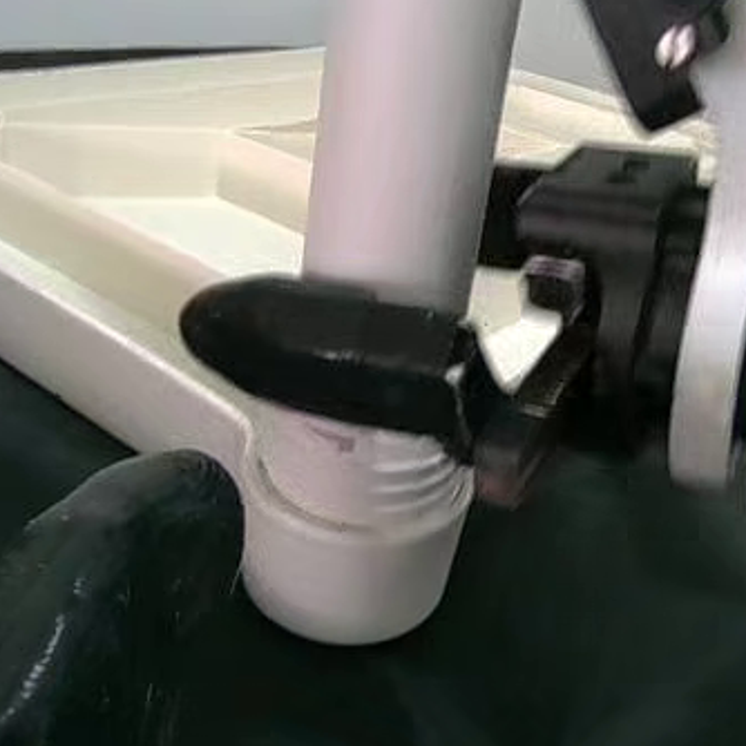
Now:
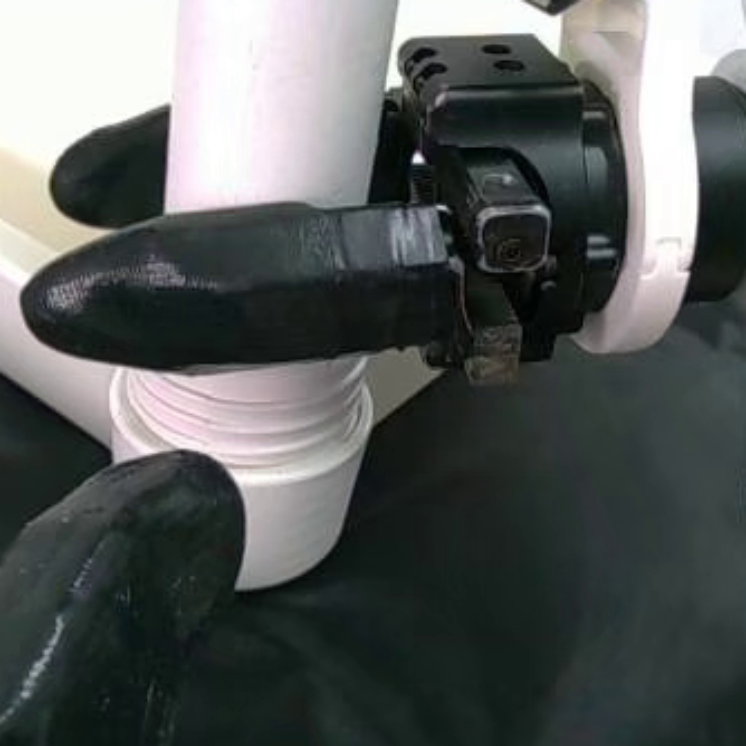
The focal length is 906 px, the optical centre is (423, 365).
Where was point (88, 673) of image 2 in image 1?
on the gripper
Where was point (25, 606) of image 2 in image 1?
on the gripper
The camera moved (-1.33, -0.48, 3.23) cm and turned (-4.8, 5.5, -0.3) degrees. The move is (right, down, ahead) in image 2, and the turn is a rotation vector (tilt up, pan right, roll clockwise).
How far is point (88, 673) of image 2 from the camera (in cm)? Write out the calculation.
In image 1: it moves with the camera, so can't triangulate
Estimated depth ≈ 6.4 cm
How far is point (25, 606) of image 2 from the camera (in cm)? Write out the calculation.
In image 1: it moves with the camera, so can't triangulate
Estimated depth ≈ 6.5 cm
